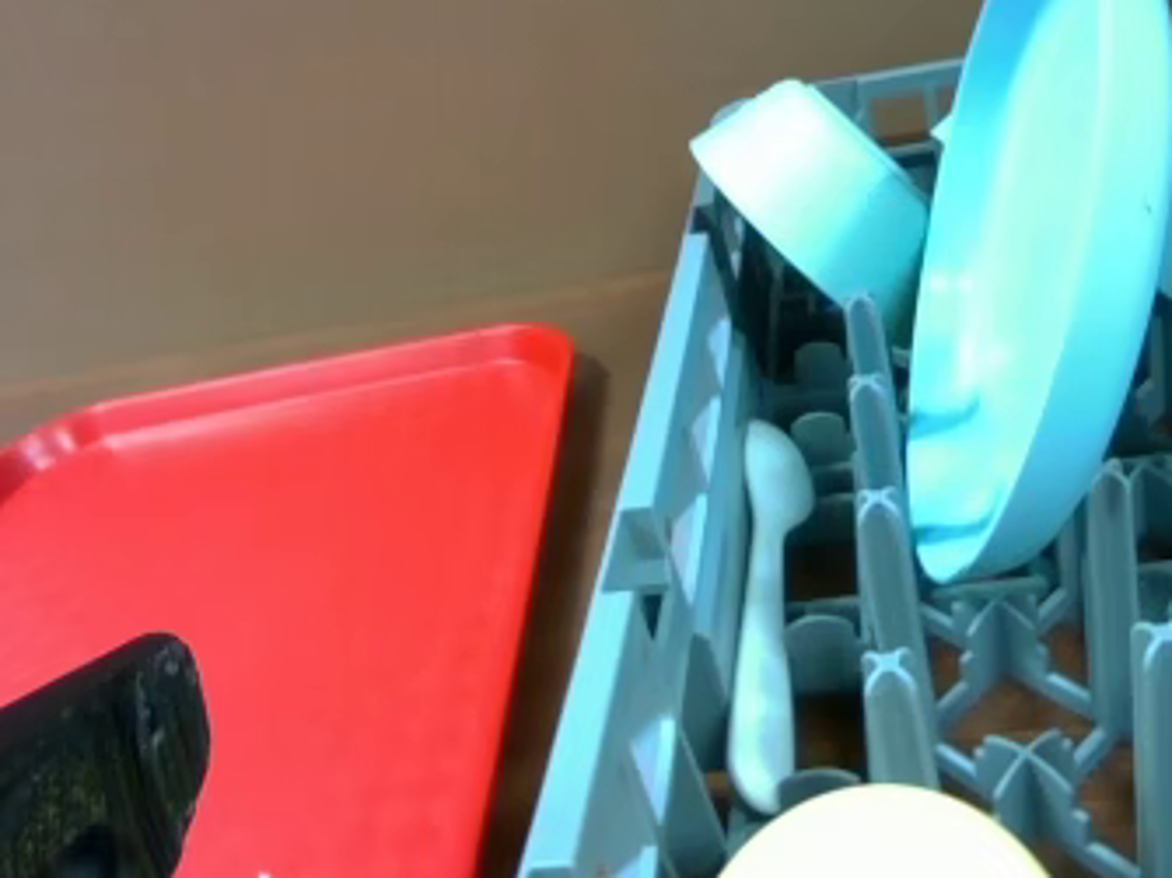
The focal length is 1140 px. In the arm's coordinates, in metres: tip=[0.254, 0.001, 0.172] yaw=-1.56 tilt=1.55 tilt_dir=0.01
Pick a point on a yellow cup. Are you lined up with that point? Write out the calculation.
Yellow cup: at (858, 851)
Spot straight below the gripper: below the picture
Offset right in the picture ≈ 0.000 m
Offset up in the picture ≈ 0.060 m
Picture right, in the arm's axes = (cos(yaw), sin(yaw)) = (cos(-1.56), sin(-1.56)) = (0.011, -1.000)
Picture up, in the arm's axes = (-sin(yaw), cos(yaw)) = (1.000, 0.011)
Move = offset right × picture right + offset up × picture up = 0.000 × (0.011, -1.000) + 0.060 × (1.000, 0.011) = (0.060, 0.001) m
New position = tip + move = (0.254, 0.001) + (0.060, 0.001) = (0.314, 0.002) m
Distance to move = √(0.060² + 0.001²) = 0.060 m
Lined up (within 0.02 m)? 0.060 ≥ 0.02, so no
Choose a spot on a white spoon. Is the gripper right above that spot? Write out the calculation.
White spoon: at (764, 596)
Spot straight below the gripper: below the picture
Offset right in the picture ≈ -0.025 m
Offset up in the picture ≈ 0.187 m
Picture right, in the arm's axes = (cos(yaw), sin(yaw)) = (cos(-1.56), sin(-1.56)) = (0.011, -1.000)
Picture up, in the arm's axes = (-sin(yaw), cos(yaw)) = (1.000, 0.011)
Move = offset right × picture right + offset up × picture up = -0.025 × (0.011, -1.000) + 0.187 × (1.000, 0.011) = (0.187, 0.027) m
New position = tip + move = (0.254, 0.001) + (0.187, 0.027) = (0.441, 0.028) m
Distance to move = √(0.187² + 0.027²) = 0.189 m
Lined up (within 0.02 m)? 0.189 ≥ 0.02, so no
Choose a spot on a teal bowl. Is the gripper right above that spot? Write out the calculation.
Teal bowl: at (809, 194)
Spot straight below the gripper: below the picture
Offset right in the picture ≈ 0.007 m
Offset up in the picture ≈ 0.300 m
Picture right, in the arm's axes = (cos(yaw), sin(yaw)) = (cos(-1.56), sin(-1.56)) = (0.011, -1.000)
Picture up, in the arm's axes = (-sin(yaw), cos(yaw)) = (1.000, 0.011)
Move = offset right × picture right + offset up × picture up = 0.007 × (0.011, -1.000) + 0.300 × (1.000, 0.011) = (0.300, -0.004) m
New position = tip + move = (0.254, 0.001) + (0.300, -0.004) = (0.554, -0.003) m
Distance to move = √(0.300² + (-0.004)²) = 0.300 m
Lined up (within 0.02 m)? 0.300 ≥ 0.02, so no
